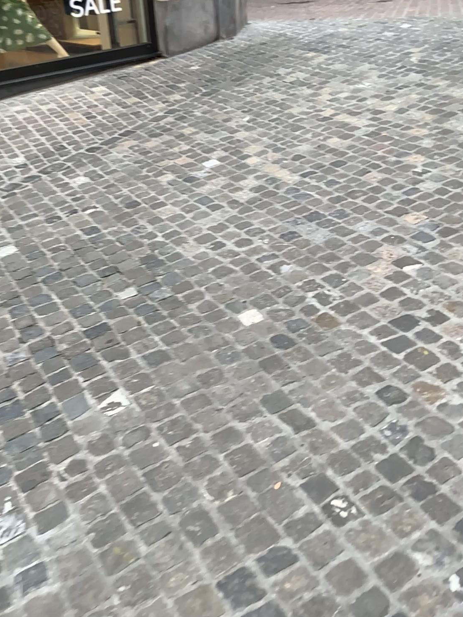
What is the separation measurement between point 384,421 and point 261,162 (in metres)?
2.35

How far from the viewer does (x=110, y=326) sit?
271 cm

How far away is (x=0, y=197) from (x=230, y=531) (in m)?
3.10

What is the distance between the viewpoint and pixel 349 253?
2.93 metres

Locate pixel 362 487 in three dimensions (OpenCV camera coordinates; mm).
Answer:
(350, 476, 1829)

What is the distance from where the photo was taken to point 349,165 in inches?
149

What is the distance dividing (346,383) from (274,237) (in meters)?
1.13

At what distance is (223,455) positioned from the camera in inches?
79.0

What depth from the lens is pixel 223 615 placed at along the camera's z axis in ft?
5.13

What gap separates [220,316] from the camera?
265 cm

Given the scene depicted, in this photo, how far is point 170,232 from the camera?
340cm

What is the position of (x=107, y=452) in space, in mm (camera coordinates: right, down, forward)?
(-382, 441, 2091)

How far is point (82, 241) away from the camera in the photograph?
3469mm

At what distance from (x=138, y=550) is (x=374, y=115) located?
351cm

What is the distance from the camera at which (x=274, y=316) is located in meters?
2.59

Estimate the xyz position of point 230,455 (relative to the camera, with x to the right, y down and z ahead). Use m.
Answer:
(0.00, 0.43, 2.00)

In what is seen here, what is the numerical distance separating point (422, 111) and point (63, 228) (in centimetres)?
245

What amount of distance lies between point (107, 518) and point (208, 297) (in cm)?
113
